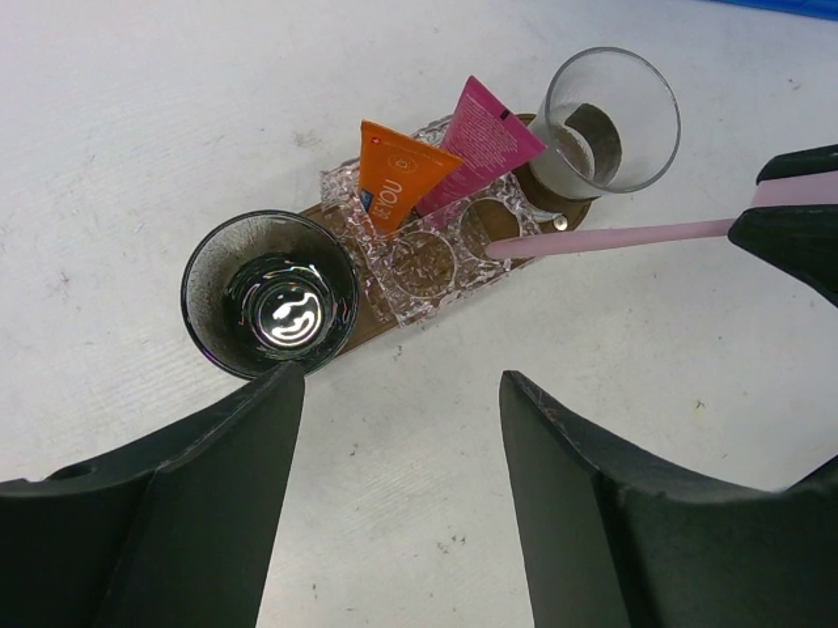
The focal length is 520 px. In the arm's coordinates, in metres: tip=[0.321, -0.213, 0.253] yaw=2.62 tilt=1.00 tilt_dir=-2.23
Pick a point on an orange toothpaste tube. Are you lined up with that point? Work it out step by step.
Orange toothpaste tube: at (402, 166)
Spot straight below the gripper: (348, 374)
Gap right in the image ~ 0.014 m
Gap up in the image ~ 0.097 m
Image right, in the arm's axes = (cos(yaw), sin(yaw)) = (cos(2.62), sin(2.62)) = (-0.867, 0.498)
Image up, in the arm's axes = (-sin(yaw), cos(yaw)) = (-0.498, -0.867)
Move = gap right * image right + gap up * image up = 0.014 * (-0.867, 0.498) + 0.097 * (-0.498, -0.867) = (-0.060, -0.077) m
New position = tip + move = (0.321, -0.213) + (-0.060, -0.077) = (0.261, -0.290) m
Length of the move = sqrt((-0.060)**2 + (-0.077)**2) = 0.098 m
Lined up (within 0.02 m)? 0.098 >= 0.02, so no
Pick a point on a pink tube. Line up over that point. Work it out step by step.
Pink tube: at (492, 143)
Spot straight below the gripper: (348, 374)
Gap right in the image ~ 0.056 m
Gap up in the image ~ 0.111 m
Image right, in the arm's axes = (cos(yaw), sin(yaw)) = (cos(2.62), sin(2.62)) = (-0.867, 0.498)
Image up, in the arm's axes = (-sin(yaw), cos(yaw)) = (-0.498, -0.867)
Move = gap right * image right + gap up * image up = 0.056 * (-0.867, 0.498) + 0.111 * (-0.498, -0.867) = (-0.104, -0.068) m
New position = tip + move = (0.321, -0.213) + (-0.104, -0.068) = (0.217, -0.281) m
Length of the move = sqrt((-0.104)**2 + (-0.068)**2) = 0.124 m
Lined up before moving (within 0.02 m)? 0.124 >= 0.02, so no
